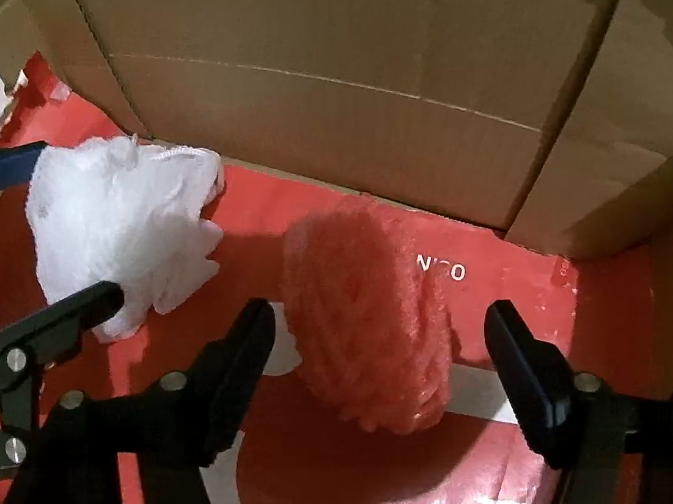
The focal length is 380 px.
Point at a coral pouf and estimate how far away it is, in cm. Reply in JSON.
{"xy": [368, 319], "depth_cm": 11.1}
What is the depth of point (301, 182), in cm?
18.4
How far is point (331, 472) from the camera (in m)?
0.119
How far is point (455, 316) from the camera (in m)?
0.152
